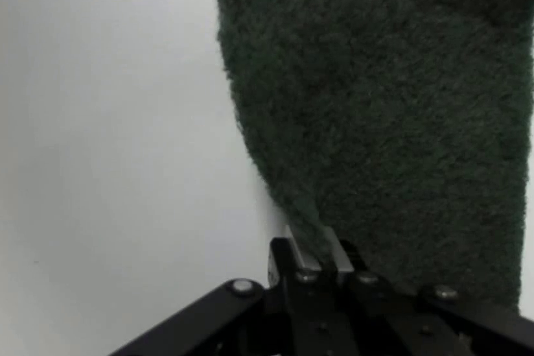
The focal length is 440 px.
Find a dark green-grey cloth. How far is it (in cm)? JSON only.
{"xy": [403, 137], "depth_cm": 15.6}
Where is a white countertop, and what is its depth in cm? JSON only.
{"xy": [26, 176], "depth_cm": 18.0}
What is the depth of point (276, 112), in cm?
15.2
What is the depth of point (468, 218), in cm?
16.0
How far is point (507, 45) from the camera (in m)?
0.147
